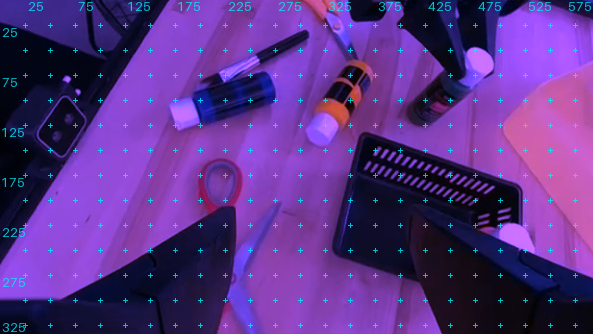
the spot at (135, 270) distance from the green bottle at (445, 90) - 32.8 centimetres
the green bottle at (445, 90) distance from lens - 33.5 centimetres
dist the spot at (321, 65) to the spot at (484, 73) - 16.8 centimetres
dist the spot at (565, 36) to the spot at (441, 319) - 56.6 centimetres
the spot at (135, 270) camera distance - 6.7 centimetres
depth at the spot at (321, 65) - 40.6 centimetres
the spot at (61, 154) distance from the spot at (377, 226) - 28.3 centimetres
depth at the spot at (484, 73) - 30.9 centimetres
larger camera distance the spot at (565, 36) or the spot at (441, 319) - the spot at (565, 36)
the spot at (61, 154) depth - 30.1 centimetres
